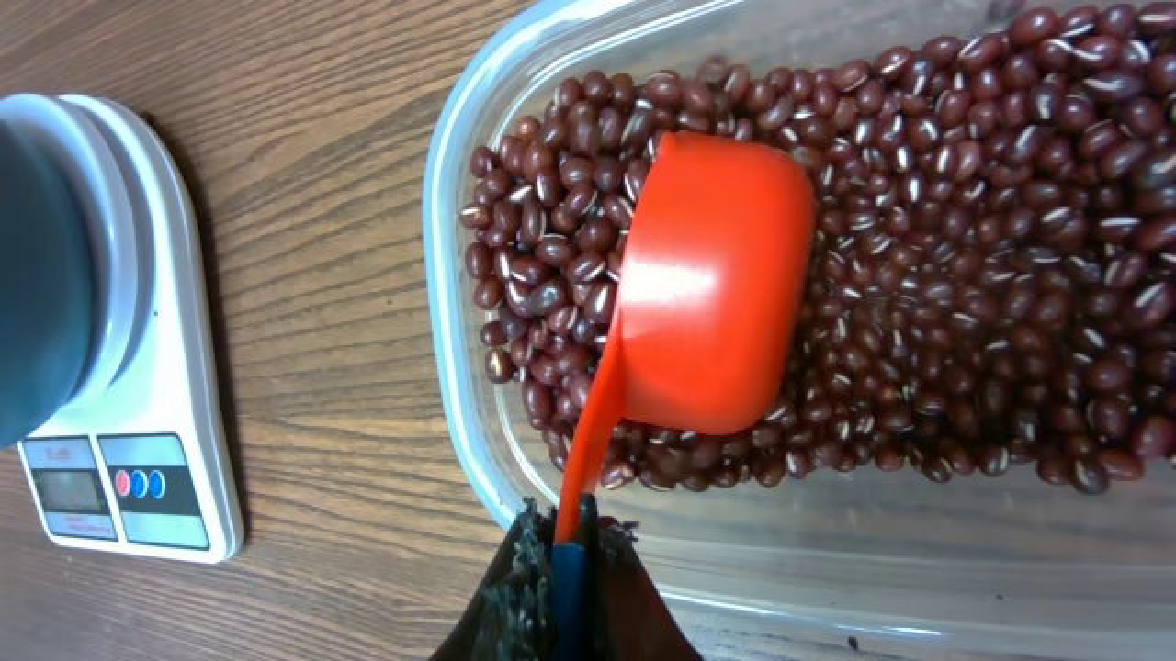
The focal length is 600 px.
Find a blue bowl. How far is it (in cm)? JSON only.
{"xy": [46, 276], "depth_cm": 21.6}
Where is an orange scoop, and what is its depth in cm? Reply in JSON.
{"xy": [721, 235], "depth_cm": 10.8}
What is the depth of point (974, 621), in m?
0.15
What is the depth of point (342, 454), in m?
0.24
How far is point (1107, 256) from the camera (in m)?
0.11
